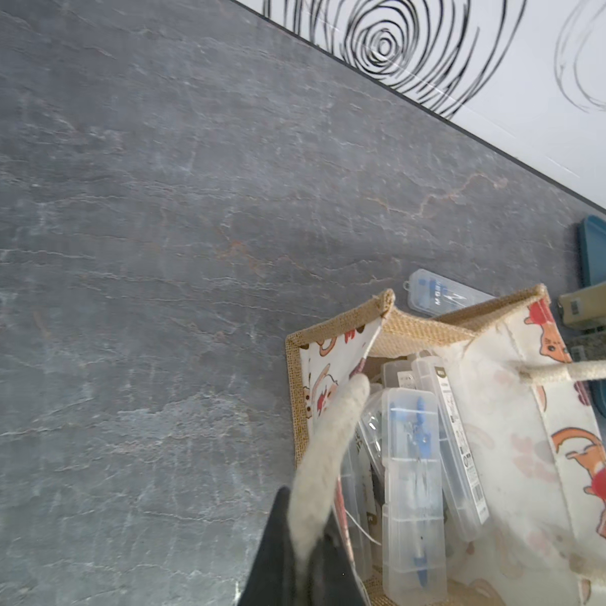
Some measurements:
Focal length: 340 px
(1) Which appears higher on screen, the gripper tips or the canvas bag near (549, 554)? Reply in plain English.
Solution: In the image, the gripper tips appear higher than the canvas bag near (549, 554).
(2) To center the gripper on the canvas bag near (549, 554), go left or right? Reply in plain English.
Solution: To grasp the canvas bag near (549, 554), the jaws have to slide right.
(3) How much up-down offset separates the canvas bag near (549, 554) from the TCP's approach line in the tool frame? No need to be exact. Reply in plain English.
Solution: The TCP, moving up or down in the tool frame to center on the canvas bag near (549, 554), needs to go 15 centimetres down.
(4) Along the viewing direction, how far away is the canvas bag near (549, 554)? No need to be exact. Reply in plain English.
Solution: The distance between the lens and the canvas bag near (549, 554) is 23 centimetres.
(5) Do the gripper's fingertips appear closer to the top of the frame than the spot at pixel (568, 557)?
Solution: Yes.
